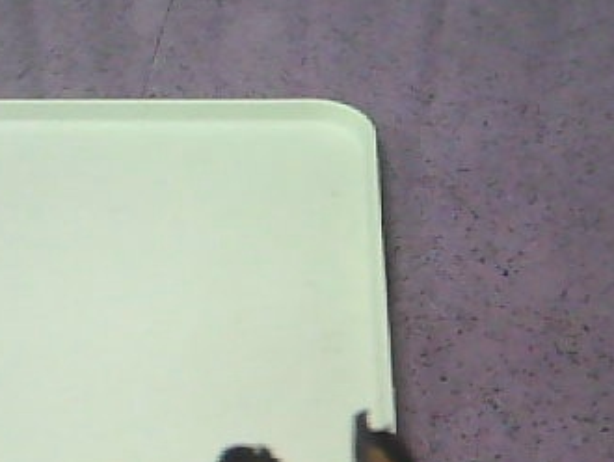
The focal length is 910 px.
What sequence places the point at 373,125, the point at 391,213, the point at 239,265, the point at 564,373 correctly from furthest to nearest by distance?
the point at 373,125
the point at 391,213
the point at 239,265
the point at 564,373

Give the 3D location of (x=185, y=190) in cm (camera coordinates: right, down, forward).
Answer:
(-6.0, -1.9, 44.7)

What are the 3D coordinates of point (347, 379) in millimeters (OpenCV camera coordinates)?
(16, 57, 354)

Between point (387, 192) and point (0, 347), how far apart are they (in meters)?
0.19

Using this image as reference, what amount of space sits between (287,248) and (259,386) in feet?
0.27

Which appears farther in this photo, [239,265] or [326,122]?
[326,122]

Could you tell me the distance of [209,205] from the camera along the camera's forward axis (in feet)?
1.44

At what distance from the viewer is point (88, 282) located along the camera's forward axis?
39.8cm

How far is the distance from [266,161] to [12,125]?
14.1cm

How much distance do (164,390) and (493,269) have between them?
6.09 inches

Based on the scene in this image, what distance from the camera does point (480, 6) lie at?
1.991 feet

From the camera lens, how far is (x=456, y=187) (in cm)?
45.4

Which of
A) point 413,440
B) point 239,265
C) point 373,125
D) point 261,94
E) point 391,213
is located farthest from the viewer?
point 261,94

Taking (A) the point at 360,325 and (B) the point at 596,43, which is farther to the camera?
(B) the point at 596,43

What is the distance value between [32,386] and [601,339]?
22.7 cm

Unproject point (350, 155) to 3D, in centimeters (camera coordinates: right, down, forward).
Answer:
(2.2, -3.9, 47.1)

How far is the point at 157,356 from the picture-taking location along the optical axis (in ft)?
1.20

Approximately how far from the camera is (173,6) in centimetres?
61.5

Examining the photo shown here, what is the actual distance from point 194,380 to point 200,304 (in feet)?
0.14

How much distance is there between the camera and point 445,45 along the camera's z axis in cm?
56.7

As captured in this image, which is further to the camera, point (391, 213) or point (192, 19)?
point (192, 19)

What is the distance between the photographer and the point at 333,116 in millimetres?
489

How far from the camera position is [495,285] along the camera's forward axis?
0.40 m
